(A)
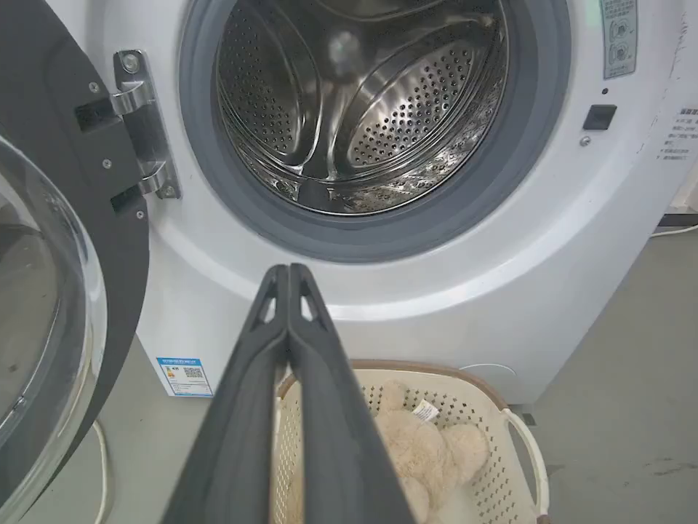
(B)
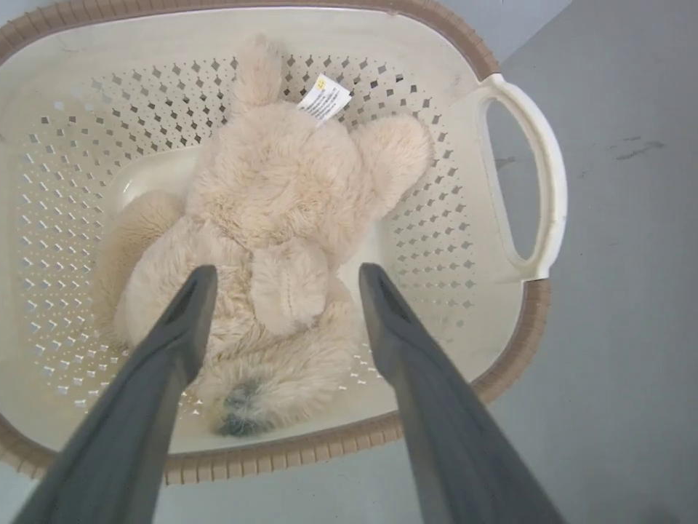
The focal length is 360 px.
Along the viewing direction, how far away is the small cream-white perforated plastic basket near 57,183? 21.1 cm
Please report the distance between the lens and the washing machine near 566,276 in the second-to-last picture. 42.9 cm
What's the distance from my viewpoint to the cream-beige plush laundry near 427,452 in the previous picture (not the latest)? 44.8 cm
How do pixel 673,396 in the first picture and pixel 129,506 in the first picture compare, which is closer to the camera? pixel 129,506 in the first picture
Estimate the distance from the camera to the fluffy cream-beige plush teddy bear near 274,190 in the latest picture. 19.7 cm
